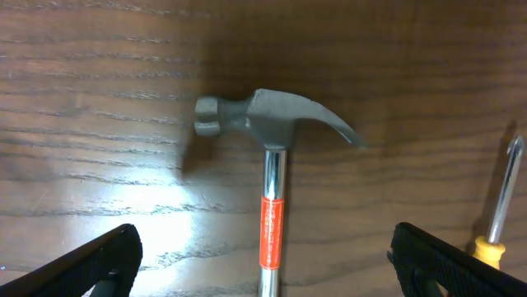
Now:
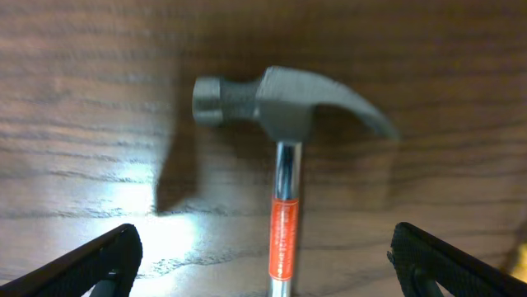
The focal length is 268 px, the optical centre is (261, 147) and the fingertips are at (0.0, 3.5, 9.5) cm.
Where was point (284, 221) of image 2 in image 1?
[272, 217]
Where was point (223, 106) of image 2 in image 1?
[220, 120]
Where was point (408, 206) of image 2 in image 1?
[380, 205]
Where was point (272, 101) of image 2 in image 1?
[261, 116]
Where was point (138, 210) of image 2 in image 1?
[145, 209]
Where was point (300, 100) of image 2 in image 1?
[283, 115]
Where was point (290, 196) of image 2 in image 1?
[276, 196]
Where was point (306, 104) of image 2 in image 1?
[289, 119]
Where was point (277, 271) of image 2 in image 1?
[266, 261]
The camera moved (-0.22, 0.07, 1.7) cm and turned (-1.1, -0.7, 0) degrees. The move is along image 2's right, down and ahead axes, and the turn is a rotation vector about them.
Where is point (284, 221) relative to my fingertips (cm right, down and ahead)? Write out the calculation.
In image 1: (272, 217)
Lens distortion: small
With the camera's turn undone = (272, 217) rotated by (1.1, 0.7, 0) degrees = (275, 212)
Shift in x = 275 - 284 = -9 px, too small to triangulate
Depth by eye ≈ 9.7 cm
Right of the camera = (x - centre x) × depth / focal length = (284 - 261) × 9.7 / 268 = 0.8 cm
Down from the camera = (y - centre y) × depth / focal length = (221 - 147) × 9.7 / 268 = 2.7 cm
Offset = (right, down, depth) - fingertips = (0.8, 2.7, 9.7) - (0.0, 3.5, 9.5) = (0.8, -0.8, 0.2) cm
Would the fingertips close on that exact spot? maybe
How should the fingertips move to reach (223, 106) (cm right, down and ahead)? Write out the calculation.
In image 1: (220, 120)
Lens distortion: small
With the camera's turn undone = (220, 120) rotated by (1.1, 0.7, 0) degrees = (223, 115)
Shift in y = 115 - 106 = 9 px, too small to triangulate
Depth by eye ≈ 8.2 cm
Right of the camera = (x - centre x) × depth / focal length = (223 - 261) × 8.2 / 268 = -1.2 cm
Down from the camera = (y - centre y) × depth / focal length = (106 - 147) × 8.2 / 268 = -1.3 cm
Offset = (right, down, depth) - fingertips = (-1.2, -1.3, 8.2) - (0.0, 3.5, 9.5) = (-1.2, -4.8, -1.3) cm
Would the fingertips close on that exact spot? no
